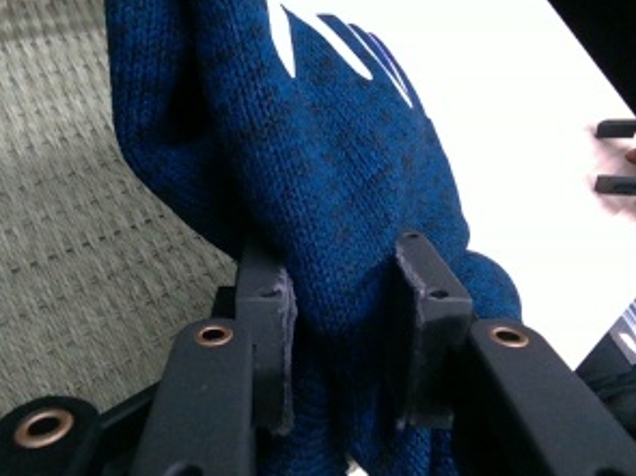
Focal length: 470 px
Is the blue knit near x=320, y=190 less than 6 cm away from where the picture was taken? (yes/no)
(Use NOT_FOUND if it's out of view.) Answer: no
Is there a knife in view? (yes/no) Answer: no
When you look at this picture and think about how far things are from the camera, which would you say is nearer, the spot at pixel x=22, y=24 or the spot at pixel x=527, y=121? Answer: the spot at pixel x=22, y=24
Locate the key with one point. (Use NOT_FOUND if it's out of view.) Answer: NOT_FOUND
